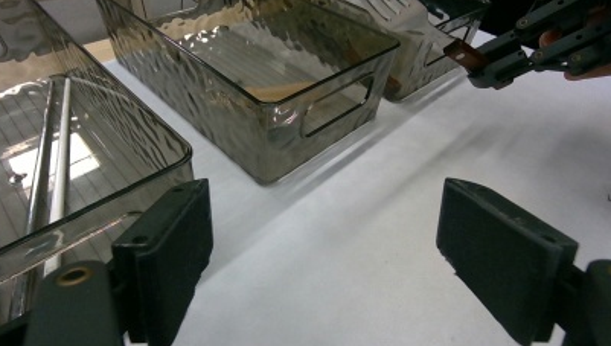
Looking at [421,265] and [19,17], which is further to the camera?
[19,17]

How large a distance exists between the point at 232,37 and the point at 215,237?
295mm

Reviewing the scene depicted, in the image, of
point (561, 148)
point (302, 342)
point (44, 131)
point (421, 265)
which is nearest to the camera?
point (302, 342)

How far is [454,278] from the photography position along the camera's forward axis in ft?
0.71

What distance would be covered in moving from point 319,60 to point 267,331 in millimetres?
271

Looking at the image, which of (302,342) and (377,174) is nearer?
(302,342)

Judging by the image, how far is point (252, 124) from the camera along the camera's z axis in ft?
0.72

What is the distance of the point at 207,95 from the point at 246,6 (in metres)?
0.21

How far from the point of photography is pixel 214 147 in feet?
0.92

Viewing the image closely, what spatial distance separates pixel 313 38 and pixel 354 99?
0.08 meters

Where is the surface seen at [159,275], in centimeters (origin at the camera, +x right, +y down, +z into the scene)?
(-2.9, 2.0, 6.5)

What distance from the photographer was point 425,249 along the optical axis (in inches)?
9.05

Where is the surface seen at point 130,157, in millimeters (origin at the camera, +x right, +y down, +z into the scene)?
(-139, -12, 259)

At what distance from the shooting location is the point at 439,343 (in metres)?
0.19

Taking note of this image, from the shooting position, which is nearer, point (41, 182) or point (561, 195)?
point (41, 182)

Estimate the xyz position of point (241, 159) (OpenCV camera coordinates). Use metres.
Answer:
(-0.050, -0.011, 0.257)

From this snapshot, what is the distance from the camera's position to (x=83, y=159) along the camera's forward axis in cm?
25.3

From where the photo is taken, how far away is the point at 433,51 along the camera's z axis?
13.36 inches

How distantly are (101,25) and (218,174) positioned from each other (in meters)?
0.26

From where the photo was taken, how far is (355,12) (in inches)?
13.09

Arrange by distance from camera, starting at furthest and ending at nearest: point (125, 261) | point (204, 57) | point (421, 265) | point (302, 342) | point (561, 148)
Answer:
point (204, 57) → point (561, 148) → point (421, 265) → point (302, 342) → point (125, 261)

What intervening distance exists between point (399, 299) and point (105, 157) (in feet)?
0.79

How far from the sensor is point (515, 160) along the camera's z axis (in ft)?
1.00
